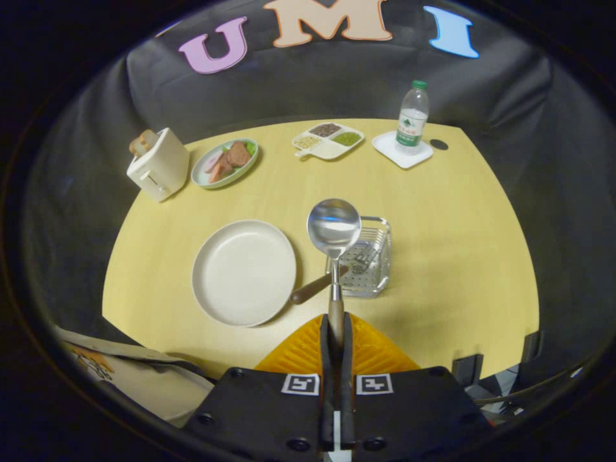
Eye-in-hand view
Find the round cream plate. Give the pixel, then the depth in cm.
(244, 272), 36.1cm
Find the yellow table. Give the pixel, then the depth in cm.
(451, 256), 30.5cm
Point to the spoon.
(333, 226)
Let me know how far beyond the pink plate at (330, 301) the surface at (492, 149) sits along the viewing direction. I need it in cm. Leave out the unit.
pink plate not found
